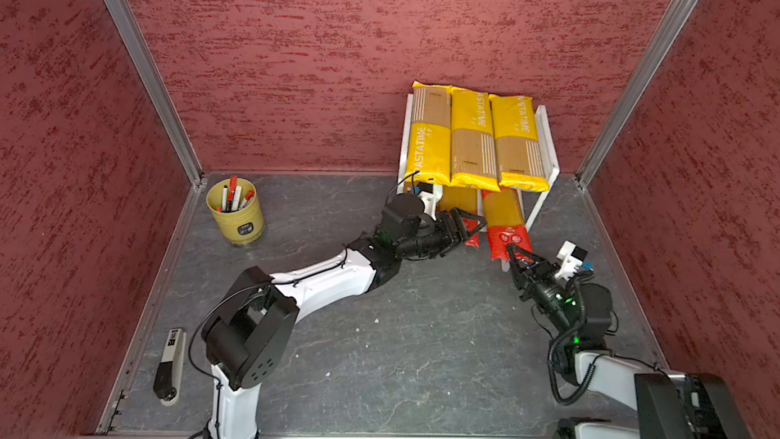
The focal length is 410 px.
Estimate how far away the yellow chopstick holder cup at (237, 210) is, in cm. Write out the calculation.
Opposite edges: (223, 179), (251, 240)
Real span ~ 16.7 cm
Span in the image = sqrt((251 - 223)**2 + (240 - 179)**2) = 67 px
Depth = focal length * real span / span in the image = 410 * 16.7 / 67 = 102.2 cm
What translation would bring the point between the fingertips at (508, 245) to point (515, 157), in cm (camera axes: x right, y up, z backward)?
-0.8, 17.2, 6.1
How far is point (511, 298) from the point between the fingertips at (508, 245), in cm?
20.3
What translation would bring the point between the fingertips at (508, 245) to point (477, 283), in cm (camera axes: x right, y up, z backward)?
-2.0, -10.7, -17.4
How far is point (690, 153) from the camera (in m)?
0.86
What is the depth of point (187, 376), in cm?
85.8
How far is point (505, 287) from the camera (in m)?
0.99
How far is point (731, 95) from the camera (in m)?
0.76
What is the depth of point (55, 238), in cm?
72.0
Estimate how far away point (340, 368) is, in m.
0.87
